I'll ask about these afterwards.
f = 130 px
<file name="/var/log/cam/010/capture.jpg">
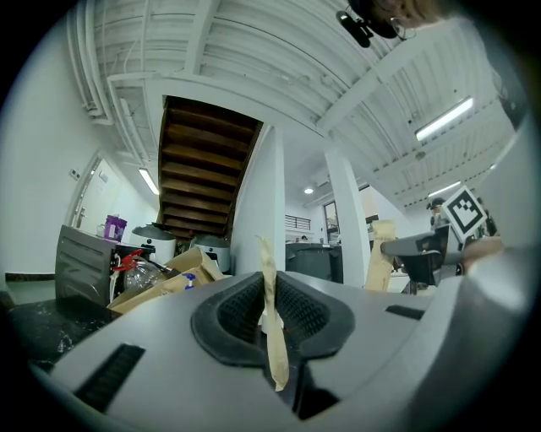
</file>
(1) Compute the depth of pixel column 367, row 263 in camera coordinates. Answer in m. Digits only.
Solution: 1.04
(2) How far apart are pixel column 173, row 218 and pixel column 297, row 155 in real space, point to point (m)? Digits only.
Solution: 4.69
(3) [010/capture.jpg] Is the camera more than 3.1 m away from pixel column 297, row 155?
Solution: yep
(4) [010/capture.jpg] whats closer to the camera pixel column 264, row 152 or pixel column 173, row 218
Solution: pixel column 264, row 152
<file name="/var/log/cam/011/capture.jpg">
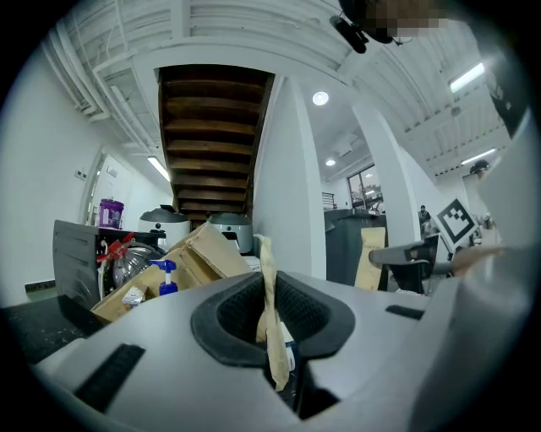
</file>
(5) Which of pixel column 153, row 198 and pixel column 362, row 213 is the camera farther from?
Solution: pixel column 153, row 198
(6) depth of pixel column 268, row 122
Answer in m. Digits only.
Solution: 1.62
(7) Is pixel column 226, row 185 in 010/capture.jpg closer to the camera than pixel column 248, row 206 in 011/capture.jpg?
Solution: yep
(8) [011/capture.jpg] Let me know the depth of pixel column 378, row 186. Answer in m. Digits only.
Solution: 4.66
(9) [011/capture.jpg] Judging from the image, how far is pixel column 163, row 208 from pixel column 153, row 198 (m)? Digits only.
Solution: 2.43
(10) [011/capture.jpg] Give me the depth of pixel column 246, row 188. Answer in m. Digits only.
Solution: 1.99
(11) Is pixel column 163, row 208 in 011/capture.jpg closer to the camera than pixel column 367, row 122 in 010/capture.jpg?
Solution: yep
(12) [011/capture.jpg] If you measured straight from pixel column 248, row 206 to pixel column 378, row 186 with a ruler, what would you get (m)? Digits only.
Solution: 5.95
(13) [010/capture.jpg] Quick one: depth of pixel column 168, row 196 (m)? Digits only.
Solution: 1.77
